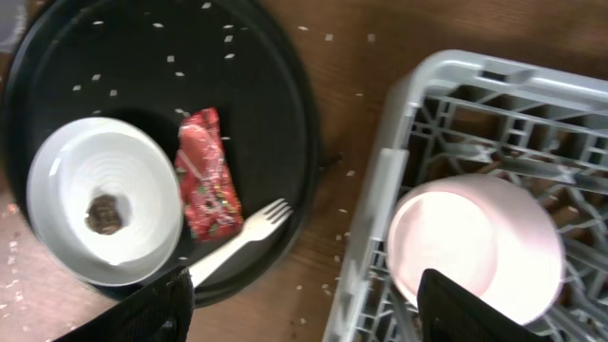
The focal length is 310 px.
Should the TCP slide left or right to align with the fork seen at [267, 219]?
left
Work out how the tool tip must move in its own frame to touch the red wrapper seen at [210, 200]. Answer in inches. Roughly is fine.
4 inches to the left / 4 inches down / 8 inches forward
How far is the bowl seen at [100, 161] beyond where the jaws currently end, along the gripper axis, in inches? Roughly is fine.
about 10 inches
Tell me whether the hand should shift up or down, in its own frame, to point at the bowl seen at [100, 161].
down
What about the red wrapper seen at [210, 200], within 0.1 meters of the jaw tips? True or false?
false
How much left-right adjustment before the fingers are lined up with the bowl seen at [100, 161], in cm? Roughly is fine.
23 centimeters to the left
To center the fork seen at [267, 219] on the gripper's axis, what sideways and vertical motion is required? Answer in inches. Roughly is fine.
1 inch to the left / 4 inches down
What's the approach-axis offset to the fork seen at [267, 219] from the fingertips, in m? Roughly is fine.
about 0.20 meters
